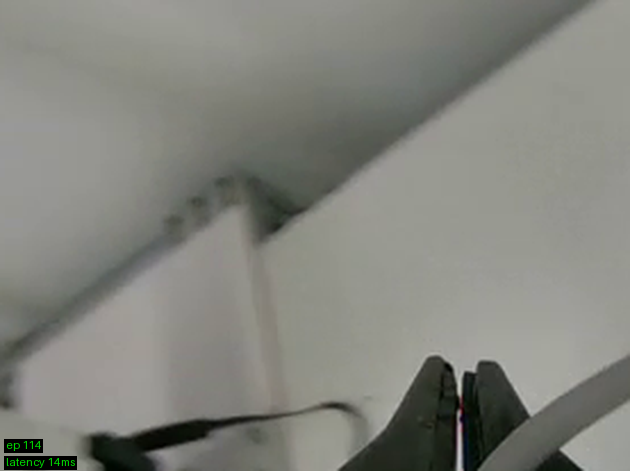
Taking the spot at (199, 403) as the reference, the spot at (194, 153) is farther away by 11.5 centimeters.
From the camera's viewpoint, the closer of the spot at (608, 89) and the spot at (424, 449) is the spot at (424, 449).
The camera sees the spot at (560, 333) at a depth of 49.2 centimeters.
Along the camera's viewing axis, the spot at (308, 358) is 61.9 centimeters out.
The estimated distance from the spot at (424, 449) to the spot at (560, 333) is 41.5 centimeters.
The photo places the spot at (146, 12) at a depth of 67.5 centimeters.
